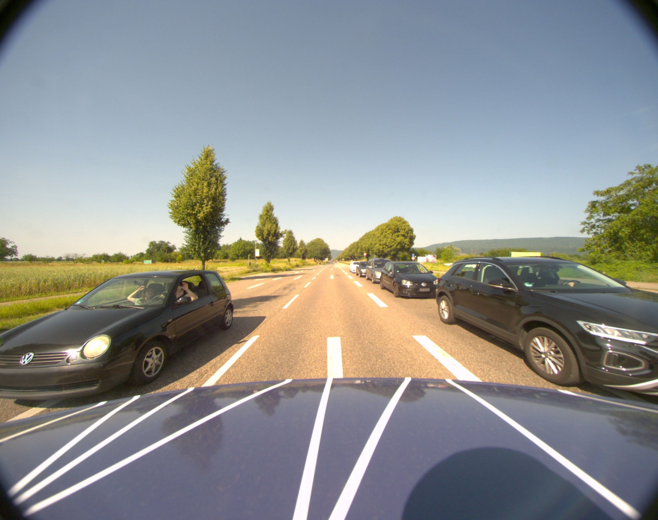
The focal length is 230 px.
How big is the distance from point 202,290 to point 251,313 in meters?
2.70

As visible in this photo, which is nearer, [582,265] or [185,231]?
[185,231]

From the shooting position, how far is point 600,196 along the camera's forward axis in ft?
81.7

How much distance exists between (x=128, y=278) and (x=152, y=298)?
726 inches

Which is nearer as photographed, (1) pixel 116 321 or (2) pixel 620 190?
(1) pixel 116 321

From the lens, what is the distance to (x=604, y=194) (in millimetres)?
23204

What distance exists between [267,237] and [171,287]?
114 feet

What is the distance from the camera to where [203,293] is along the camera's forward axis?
4.54 meters

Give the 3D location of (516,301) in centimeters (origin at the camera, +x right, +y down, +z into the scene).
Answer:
(275, 57, 341)

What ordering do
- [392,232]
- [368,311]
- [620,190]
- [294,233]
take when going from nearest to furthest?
[368,311] → [620,190] → [294,233] → [392,232]

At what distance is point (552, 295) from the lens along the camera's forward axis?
4.19 m

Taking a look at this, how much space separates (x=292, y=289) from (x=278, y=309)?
590 centimetres

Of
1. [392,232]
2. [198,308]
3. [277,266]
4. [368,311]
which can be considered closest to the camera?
[198,308]

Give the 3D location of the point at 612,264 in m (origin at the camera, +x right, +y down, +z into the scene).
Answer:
(25.98, 0.22, 21.24)

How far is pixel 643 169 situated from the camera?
20632 millimetres

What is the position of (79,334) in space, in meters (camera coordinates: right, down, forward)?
(-3.20, 0.91, 2.95)

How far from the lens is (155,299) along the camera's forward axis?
446cm

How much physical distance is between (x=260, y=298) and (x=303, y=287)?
4.15 metres

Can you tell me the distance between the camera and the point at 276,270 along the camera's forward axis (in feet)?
130

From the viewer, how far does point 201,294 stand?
4527mm

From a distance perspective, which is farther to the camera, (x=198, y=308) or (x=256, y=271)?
(x=256, y=271)

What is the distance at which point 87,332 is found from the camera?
291 centimetres

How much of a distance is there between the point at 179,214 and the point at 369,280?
51.3 feet
